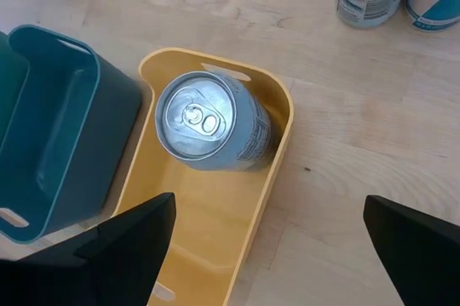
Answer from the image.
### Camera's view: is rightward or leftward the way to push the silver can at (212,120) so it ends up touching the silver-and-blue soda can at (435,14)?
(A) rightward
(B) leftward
(A) rightward

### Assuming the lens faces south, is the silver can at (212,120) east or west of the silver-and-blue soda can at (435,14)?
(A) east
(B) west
(A) east

